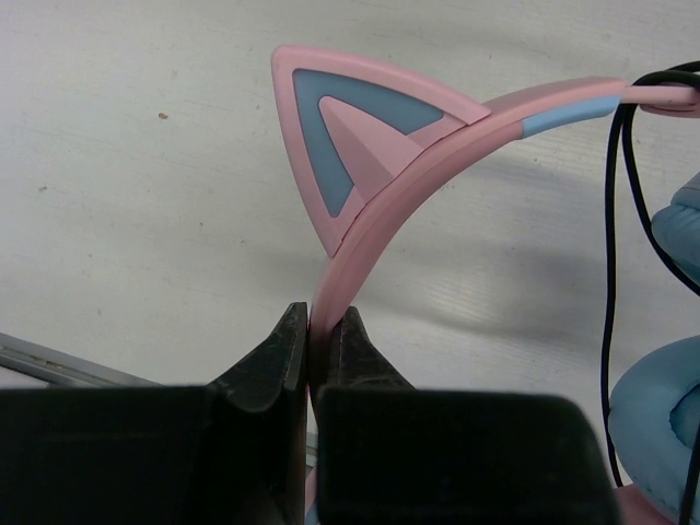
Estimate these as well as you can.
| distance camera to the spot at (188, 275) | 12.7 inches |
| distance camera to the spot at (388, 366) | 3.6 inches |
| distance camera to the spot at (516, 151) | 10.4 inches |
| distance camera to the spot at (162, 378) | 13.6 inches |
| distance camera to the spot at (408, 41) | 10.3 inches |
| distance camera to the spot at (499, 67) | 10.1 inches |
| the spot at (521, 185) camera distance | 10.5 inches |
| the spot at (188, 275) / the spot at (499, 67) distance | 10.0 inches |
